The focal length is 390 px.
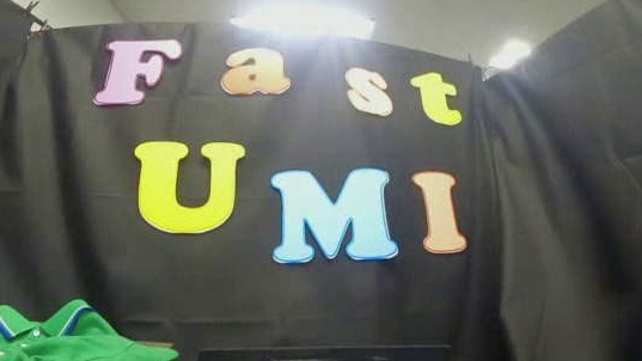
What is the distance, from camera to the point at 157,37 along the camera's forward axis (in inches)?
49.65

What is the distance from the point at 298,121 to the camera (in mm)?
1250

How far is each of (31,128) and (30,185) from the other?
222mm

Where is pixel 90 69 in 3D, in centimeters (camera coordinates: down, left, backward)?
(-47.5, 74.2, -111.5)

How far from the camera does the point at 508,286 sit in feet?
3.466

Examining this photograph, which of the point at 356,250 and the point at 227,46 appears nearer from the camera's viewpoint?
the point at 356,250

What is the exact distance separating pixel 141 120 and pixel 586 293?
1462 millimetres

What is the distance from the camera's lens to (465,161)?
134.7 cm

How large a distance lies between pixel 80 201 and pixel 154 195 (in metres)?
0.218

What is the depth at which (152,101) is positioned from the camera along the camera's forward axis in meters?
1.167

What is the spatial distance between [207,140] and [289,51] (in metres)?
0.511

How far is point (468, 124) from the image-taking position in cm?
142.9

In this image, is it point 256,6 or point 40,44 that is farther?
point 256,6

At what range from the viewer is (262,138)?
1.216 m

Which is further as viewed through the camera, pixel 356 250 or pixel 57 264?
pixel 356 250

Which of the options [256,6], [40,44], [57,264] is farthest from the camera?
[256,6]

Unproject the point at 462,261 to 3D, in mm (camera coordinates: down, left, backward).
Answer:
(280, -467, -1200)

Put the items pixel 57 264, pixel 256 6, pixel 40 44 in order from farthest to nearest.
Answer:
pixel 256 6 > pixel 40 44 > pixel 57 264

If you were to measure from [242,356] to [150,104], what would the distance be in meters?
1.012

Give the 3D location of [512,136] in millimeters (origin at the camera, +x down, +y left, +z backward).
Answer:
(-220, -713, -1344)

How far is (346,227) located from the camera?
1.143m

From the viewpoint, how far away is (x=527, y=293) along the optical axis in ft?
3.347

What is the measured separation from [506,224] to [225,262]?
899mm
